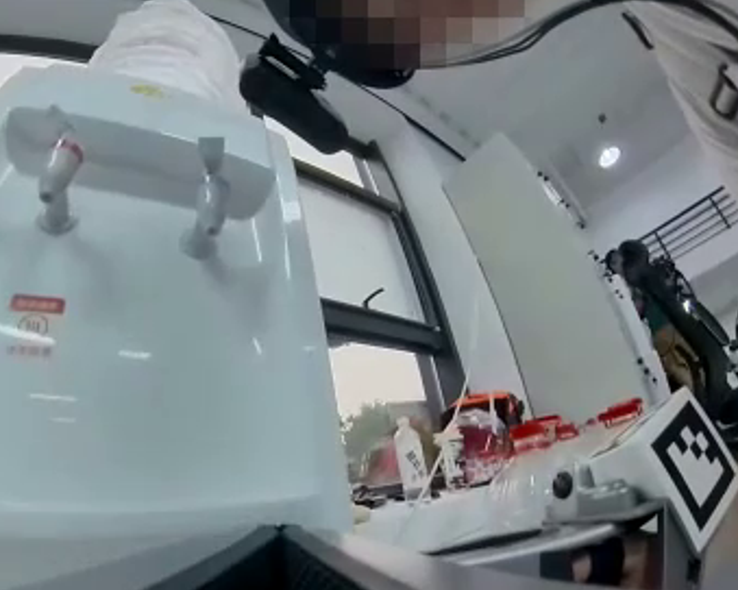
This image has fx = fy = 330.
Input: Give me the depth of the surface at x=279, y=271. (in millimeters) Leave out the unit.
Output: 259
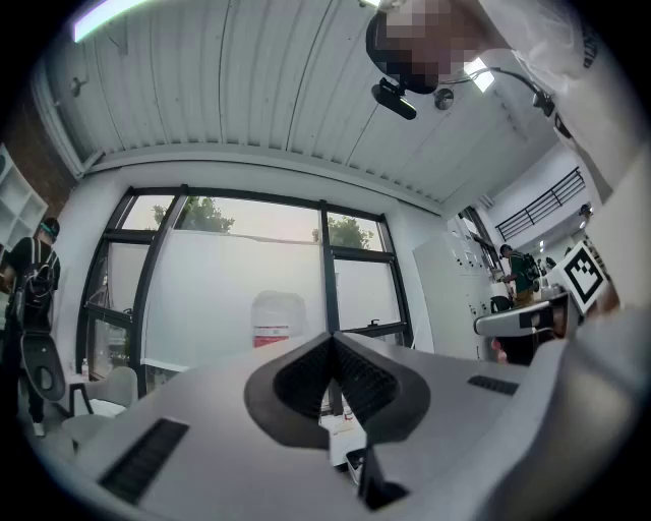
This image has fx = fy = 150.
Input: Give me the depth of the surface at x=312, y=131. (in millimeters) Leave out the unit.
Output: 1312
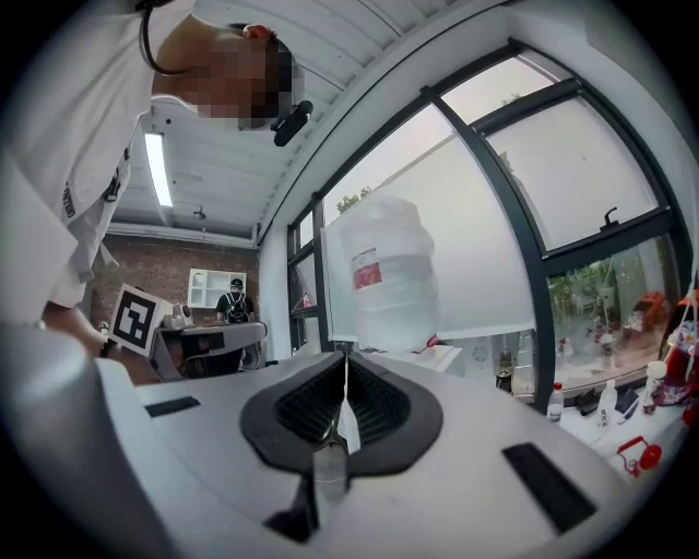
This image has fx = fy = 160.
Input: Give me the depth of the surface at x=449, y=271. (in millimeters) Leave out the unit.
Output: 849
